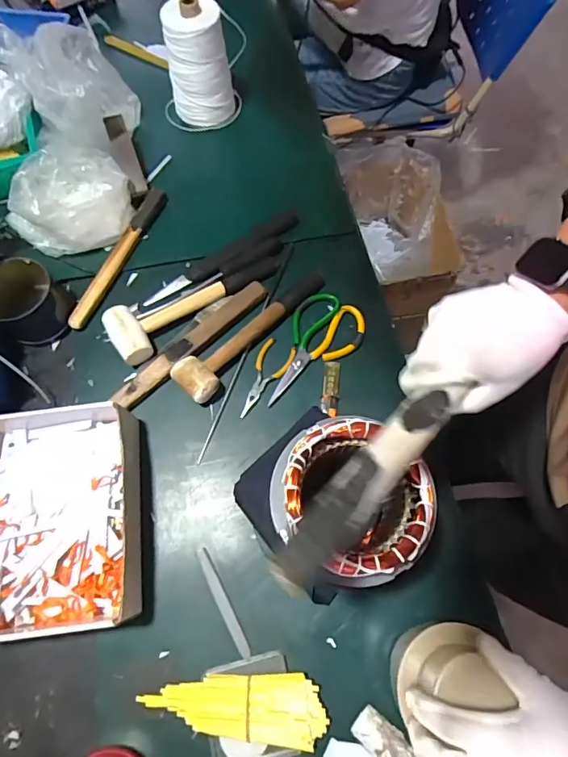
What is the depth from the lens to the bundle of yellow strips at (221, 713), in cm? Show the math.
Edge pixels: (136, 695), (328, 727)
True span parallel to the image plane: about 20.7 cm
Apparent span = sqrt((328 - 136)^2 + (727 - 695)^2) = 195 px
Focal length: about 450 px
Distance from the camera = focal length * true span / apparent span = 450 * 20.7 / 195 = 47.8 cm
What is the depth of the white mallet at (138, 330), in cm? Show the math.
Edge pixels: (122, 360), (279, 256)
True span parallel to the image plane: about 27.1 cm
Apparent span = sqrt((279 - 122)^2 + (360 - 256)^2) = 188 px
Distance from the camera = focal length * true span / apparent span = 450 * 27.1 / 188 = 64.9 cm
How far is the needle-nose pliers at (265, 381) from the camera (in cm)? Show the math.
Edge pixels: (291, 347), (245, 416)
True span parallel to the image plane: about 11.3 cm
Apparent span = sqrt((291 - 245)^2 + (416 - 347)^2) = 83 px
Distance from the camera = focal length * true span / apparent span = 450 * 11.3 / 83 = 61.3 cm
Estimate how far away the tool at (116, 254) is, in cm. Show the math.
Edge pixels: (162, 190), (73, 329)
True span parallel to the image plane: about 25.4 cm
Apparent span = sqrt((162 - 73)^2 + (329 - 190)^2) = 165 px
Distance from the camera = focal length * true span / apparent span = 450 * 25.4 / 165 = 69.3 cm
